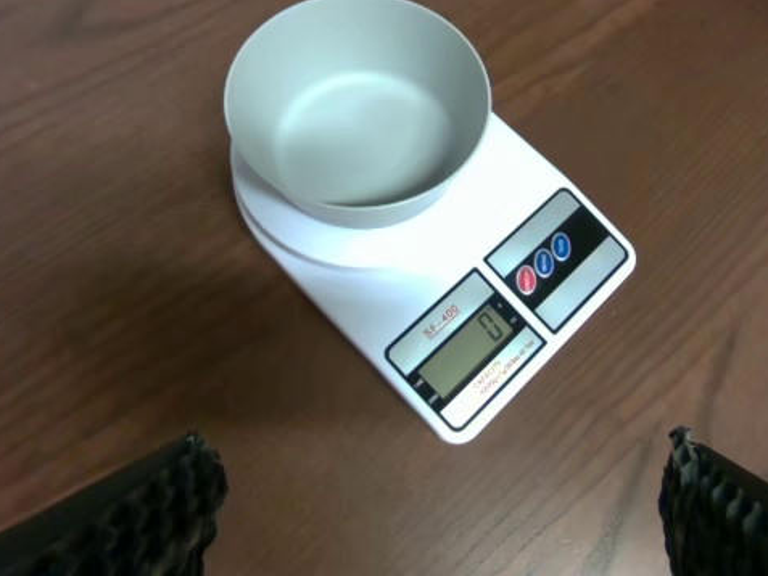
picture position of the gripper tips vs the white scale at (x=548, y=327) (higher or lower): lower
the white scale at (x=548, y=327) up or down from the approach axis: down
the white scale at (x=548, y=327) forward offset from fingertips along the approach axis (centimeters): 17.1
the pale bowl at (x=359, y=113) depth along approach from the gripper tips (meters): 0.223
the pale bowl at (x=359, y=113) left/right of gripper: left
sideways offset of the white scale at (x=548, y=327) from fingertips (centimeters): 5.4 right
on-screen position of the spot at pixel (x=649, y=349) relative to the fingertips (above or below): above
